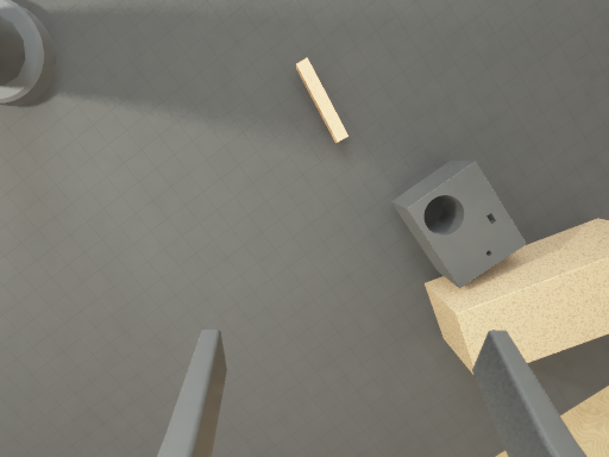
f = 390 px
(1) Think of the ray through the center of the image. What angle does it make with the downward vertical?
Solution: 10 degrees
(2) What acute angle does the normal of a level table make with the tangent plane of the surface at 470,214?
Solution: 88 degrees
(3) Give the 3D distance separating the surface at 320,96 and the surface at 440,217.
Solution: 16.2 cm
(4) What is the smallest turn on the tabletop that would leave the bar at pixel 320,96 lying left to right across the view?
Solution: 61 degrees
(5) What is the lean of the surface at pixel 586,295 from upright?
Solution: 90 degrees
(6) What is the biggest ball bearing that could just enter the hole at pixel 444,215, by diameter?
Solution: 3.4 cm
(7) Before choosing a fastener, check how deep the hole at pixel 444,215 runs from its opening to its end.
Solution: 4.9 cm
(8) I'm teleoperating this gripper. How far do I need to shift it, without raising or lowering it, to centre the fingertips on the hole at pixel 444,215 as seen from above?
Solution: 10.9 cm
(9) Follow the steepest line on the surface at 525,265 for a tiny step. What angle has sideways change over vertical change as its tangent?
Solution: 0 degrees
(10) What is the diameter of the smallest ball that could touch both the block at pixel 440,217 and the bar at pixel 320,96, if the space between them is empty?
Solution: 7.7 cm
